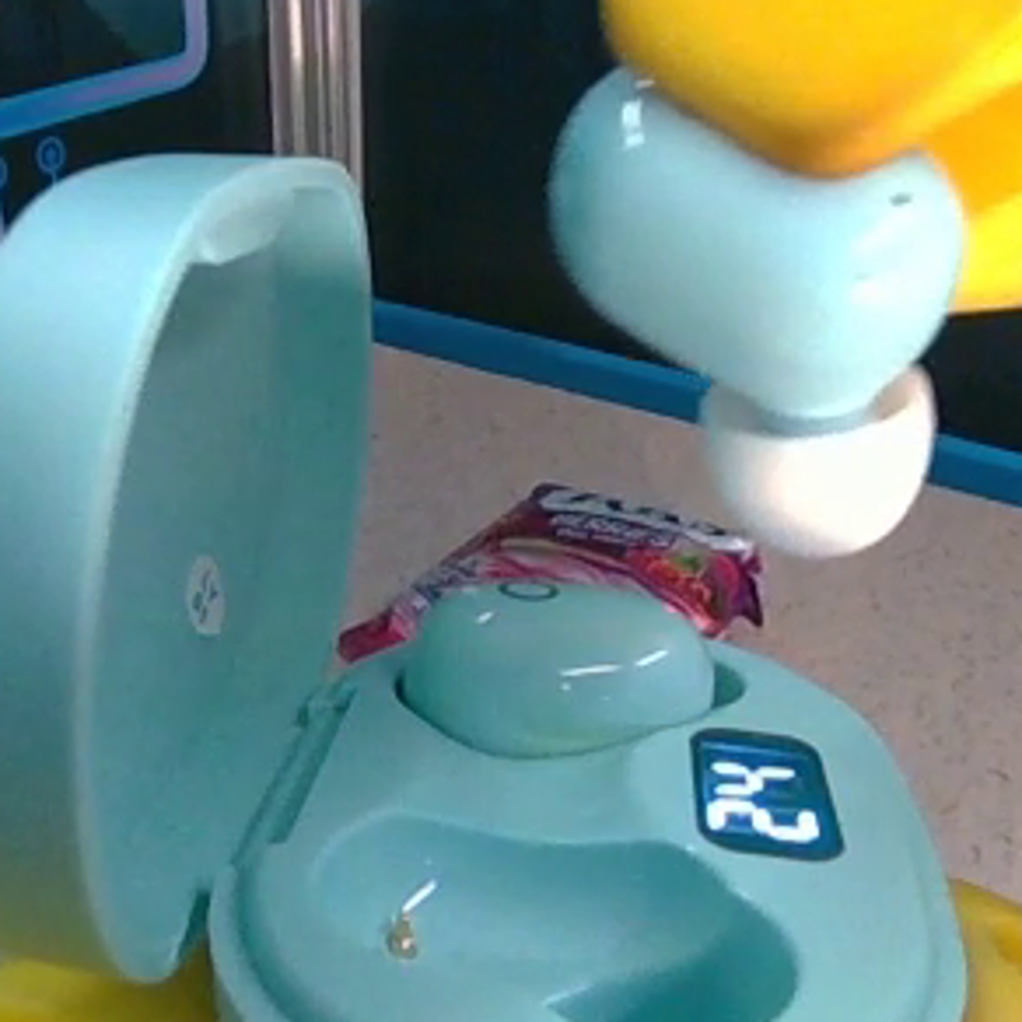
Operator: how wide would u say the teal earbud at (x=519, y=666) is
Round it.
Robot: around 1 centimeter
Operator: Could you work out the distance between the lid at (x=99, y=439) and the teal earbud at (x=519, y=666)? Round it.
Robot: around 4 centimeters
Operator: Give me the longest visible dimension of the teal earbud at (x=519, y=666). Round it.
Robot: around 2 centimeters
